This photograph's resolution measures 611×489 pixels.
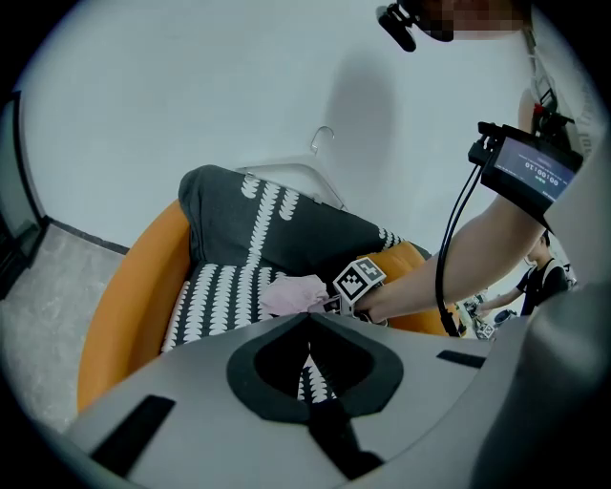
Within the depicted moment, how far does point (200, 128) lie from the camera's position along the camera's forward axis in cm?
28.7

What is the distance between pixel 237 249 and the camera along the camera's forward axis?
465 millimetres

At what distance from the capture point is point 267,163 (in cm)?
40.0

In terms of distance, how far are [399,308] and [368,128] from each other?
0.512 meters

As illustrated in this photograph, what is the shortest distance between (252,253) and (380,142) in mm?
593

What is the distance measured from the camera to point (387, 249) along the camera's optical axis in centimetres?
62.6

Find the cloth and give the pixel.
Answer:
(291, 294)

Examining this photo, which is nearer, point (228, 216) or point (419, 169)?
point (228, 216)

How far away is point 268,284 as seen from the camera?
0.510 m

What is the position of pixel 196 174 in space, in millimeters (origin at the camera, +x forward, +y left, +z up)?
(348, 328, 205)

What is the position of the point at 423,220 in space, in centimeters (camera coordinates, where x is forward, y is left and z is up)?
(68.7, -67.4, 12.9)

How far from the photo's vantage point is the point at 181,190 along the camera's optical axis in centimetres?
33.8

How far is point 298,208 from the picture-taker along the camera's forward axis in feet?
1.560

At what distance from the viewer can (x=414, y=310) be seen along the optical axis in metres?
0.214

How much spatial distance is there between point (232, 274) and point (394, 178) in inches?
28.46

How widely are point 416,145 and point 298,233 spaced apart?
576mm

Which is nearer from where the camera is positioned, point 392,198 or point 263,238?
point 263,238
